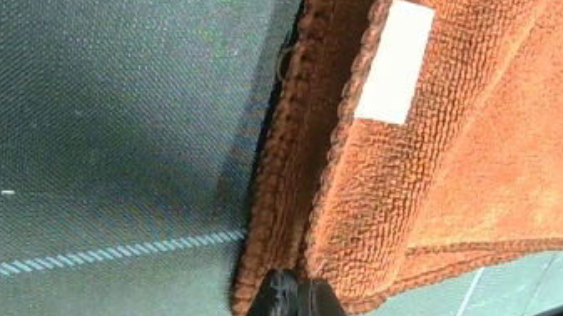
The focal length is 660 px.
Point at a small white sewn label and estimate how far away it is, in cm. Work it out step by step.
Pixel: (390, 86)
Opposite edges: (378, 119), (417, 4)
Apparent size = √((417 - 378)² + (119 - 4)²) = 121 px
Actual size ≈ 2.6 cm
Distance = focal length × actual size / apparent size = 660 × 2.6 / 121 = 14.2 cm
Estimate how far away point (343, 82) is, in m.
0.137
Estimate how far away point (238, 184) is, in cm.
14.5
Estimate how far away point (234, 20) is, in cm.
12.2
